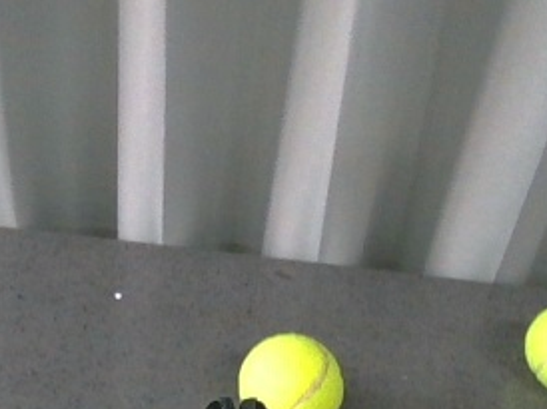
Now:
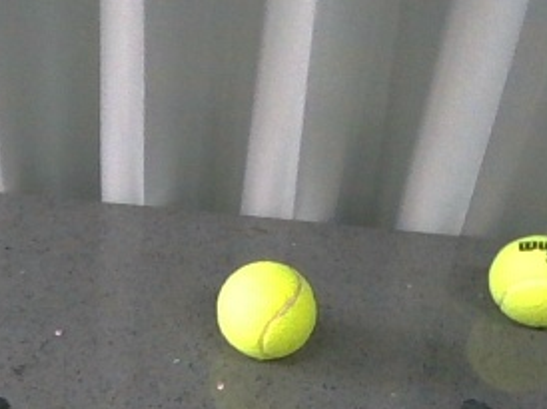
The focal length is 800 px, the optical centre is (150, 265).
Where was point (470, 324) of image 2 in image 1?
[503, 392]
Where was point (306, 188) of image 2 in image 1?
[333, 228]
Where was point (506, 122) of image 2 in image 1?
out of view
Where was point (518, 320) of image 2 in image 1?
out of view
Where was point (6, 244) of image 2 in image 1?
[19, 289]
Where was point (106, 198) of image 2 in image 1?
[123, 236]
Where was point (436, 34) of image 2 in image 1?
[477, 77]
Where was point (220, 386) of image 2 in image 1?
out of view
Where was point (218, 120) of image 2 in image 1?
[242, 158]
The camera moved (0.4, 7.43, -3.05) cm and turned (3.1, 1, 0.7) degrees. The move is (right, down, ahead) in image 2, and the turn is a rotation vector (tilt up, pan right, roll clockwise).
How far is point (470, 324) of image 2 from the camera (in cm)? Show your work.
In image 1: (503, 392)
Lens distortion: small
With the camera's turn undone = (503, 392) rotated by (-3.1, -1, -0.7) degrees = (492, 431)
Shift in y = 431 - 324 = 107 px
Pixels from centre = 431 - 265 = 166 px
Depth = (focal length * move down - pixels from centre * move ahead) / shift = (800 * 7.43 - 166 * (-3.05)) / 107 = (5944 - (-506.3)) / 107 = 6450.3 / 107 = 60.3 cm
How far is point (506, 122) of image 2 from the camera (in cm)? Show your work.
In image 1: out of view, so can't triangulate
Estimated depth ≈ 65.7 cm
